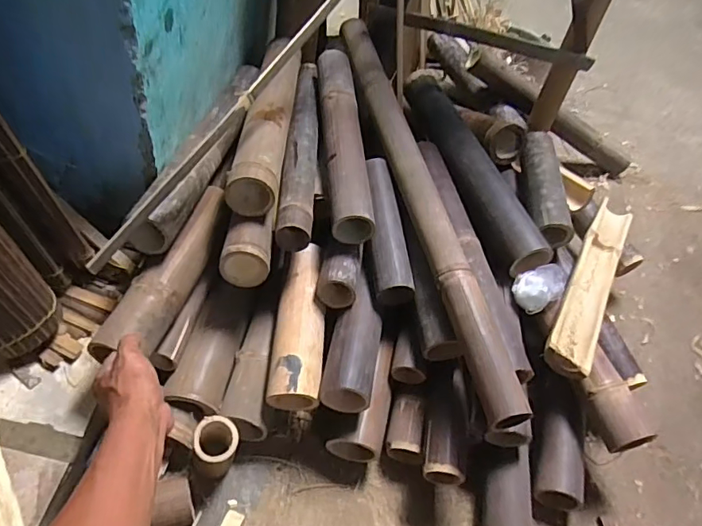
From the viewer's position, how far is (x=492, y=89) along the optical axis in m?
1.114

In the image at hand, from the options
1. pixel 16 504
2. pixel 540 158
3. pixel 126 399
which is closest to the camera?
pixel 126 399

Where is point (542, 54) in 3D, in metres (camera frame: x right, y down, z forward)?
(0.383, -0.418, 1.012)

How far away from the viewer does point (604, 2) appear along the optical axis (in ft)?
2.870

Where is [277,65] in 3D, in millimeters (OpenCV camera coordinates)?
(-103, -273, 686)

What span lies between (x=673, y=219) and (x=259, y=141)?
3.270ft

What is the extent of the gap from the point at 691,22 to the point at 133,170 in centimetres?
200.7

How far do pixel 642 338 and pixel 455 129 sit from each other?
0.528m

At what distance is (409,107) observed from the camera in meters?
1.045

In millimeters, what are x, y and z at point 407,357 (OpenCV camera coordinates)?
(80, 136, 719)

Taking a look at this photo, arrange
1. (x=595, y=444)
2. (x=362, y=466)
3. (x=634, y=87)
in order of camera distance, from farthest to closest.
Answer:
(x=634, y=87), (x=595, y=444), (x=362, y=466)

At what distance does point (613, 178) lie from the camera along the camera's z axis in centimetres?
121.5

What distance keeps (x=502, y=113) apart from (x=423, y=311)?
60.6 centimetres

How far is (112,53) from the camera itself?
0.560 metres

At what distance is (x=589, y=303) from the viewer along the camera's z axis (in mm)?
787

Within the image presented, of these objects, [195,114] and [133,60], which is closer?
[133,60]

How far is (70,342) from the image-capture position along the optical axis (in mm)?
684

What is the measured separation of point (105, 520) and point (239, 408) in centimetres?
30.8

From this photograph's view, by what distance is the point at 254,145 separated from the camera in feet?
2.334

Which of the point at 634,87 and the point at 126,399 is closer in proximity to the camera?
the point at 126,399

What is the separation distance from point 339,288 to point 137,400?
325mm

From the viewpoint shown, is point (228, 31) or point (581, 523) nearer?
point (581, 523)

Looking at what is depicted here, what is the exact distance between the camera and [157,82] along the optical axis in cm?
62.8
